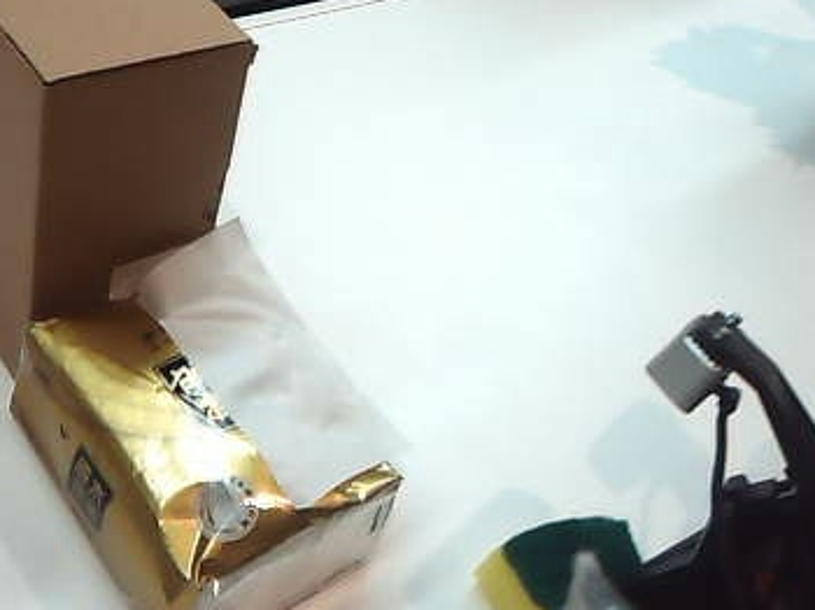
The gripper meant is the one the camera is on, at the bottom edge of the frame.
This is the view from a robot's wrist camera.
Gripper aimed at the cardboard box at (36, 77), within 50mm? nope
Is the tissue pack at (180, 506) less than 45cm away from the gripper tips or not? yep
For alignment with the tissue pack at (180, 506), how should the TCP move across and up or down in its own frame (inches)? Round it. 1in left / 8in down
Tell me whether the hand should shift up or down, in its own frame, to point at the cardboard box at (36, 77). down
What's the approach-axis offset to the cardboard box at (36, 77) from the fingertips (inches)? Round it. 11in
